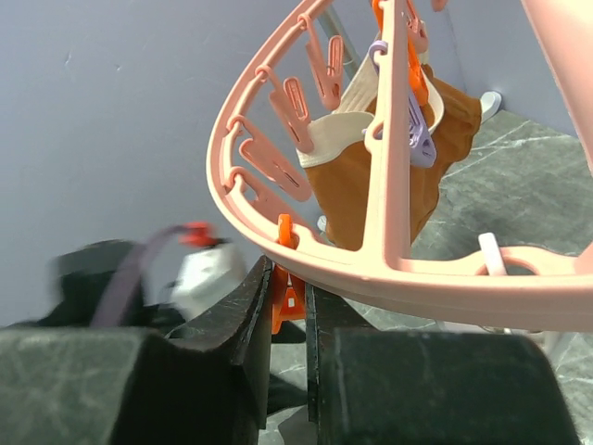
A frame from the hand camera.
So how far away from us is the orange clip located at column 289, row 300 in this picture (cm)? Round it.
14
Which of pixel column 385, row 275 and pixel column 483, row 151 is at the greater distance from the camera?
pixel column 483, row 151
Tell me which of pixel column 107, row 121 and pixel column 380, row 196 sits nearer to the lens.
pixel column 380, row 196
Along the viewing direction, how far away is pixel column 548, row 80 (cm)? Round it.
50
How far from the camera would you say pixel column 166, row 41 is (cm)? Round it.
44
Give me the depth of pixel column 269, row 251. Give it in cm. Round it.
12
